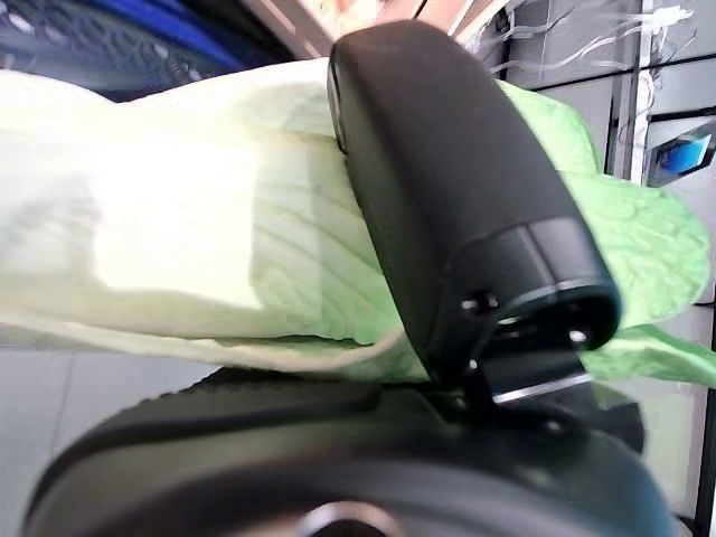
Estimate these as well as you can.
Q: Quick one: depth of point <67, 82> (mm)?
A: 420 mm
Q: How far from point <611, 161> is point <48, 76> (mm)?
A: 1420 mm
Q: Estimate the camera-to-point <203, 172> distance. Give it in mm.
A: 107 mm
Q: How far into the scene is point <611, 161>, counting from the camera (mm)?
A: 1124 mm
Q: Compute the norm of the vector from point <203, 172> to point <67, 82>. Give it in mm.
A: 480 mm
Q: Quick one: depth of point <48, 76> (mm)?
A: 402 mm
